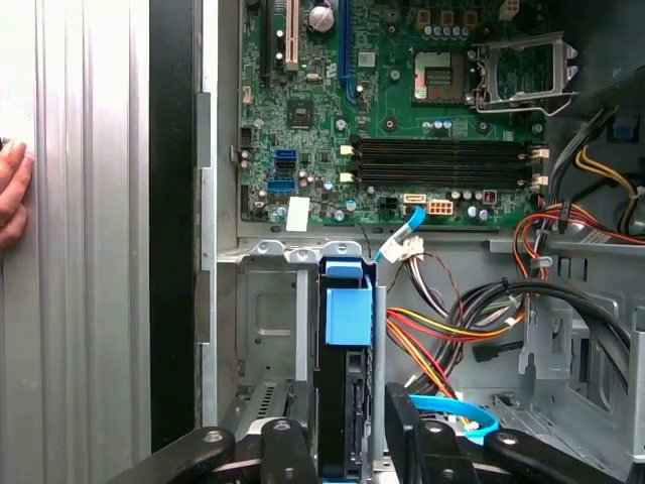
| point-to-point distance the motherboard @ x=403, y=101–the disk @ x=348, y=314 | 8.0 in |
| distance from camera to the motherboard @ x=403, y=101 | 12.4 in |
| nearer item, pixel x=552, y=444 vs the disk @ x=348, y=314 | The disk @ x=348, y=314 |
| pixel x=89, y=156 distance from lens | 13.3 in |
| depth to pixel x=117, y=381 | 13.7 in |
